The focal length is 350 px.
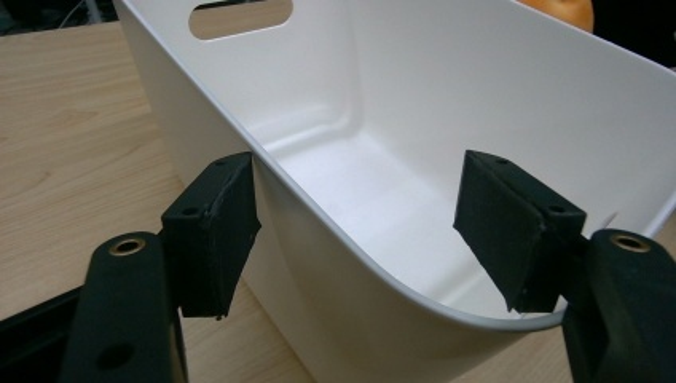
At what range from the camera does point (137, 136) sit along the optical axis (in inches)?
11.83

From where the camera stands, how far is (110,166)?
274mm

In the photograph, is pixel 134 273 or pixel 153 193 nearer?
pixel 134 273

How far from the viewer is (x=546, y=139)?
226 millimetres

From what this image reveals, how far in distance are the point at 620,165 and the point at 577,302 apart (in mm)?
171

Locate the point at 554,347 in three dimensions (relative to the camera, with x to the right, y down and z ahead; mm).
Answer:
(137, 99, 218)

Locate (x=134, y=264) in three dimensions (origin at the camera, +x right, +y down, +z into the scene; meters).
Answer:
(-0.038, 0.014, 0.065)

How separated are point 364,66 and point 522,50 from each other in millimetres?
135

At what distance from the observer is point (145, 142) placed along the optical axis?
0.973 feet

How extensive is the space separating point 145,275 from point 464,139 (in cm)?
25.0

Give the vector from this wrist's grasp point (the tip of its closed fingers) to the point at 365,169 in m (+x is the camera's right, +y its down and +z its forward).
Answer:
(0.019, -0.014, 0.192)

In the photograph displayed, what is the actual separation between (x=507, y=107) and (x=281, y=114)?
18.6cm

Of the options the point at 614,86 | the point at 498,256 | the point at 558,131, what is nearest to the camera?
the point at 498,256

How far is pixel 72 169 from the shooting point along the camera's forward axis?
0.877ft

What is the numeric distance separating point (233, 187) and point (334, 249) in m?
0.030

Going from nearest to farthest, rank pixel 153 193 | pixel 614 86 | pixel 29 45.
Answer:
pixel 614 86, pixel 153 193, pixel 29 45

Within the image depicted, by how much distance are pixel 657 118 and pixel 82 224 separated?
356mm

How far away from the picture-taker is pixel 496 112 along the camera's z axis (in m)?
0.245

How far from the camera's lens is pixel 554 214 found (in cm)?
7.2

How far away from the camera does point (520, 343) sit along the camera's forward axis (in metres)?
0.217

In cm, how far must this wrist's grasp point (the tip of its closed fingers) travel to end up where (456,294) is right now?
16.2

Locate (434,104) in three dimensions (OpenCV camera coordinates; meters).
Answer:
(0.077, -0.070, 0.278)

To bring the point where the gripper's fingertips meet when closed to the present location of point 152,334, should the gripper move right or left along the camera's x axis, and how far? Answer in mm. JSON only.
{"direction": "left", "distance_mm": 32}

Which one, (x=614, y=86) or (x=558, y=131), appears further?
(x=558, y=131)

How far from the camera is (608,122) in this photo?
0.656 ft

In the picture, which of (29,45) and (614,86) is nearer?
(614,86)

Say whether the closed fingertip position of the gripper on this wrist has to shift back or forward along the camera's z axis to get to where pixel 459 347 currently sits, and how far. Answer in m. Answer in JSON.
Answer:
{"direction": "back", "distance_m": 0.028}
